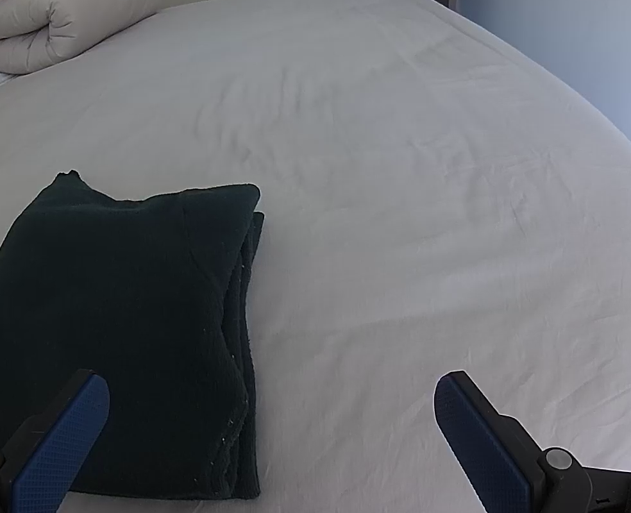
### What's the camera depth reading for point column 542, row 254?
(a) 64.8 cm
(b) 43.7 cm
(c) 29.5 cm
c

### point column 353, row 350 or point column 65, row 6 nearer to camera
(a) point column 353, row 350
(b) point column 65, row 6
a

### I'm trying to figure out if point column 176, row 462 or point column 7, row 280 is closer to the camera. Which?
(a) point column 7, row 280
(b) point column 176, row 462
b

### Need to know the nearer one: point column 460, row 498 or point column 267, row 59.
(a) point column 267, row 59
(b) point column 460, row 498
b

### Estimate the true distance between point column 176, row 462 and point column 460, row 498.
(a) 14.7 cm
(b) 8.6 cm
a

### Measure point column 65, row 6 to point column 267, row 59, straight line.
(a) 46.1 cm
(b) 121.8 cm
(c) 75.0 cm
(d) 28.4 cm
c

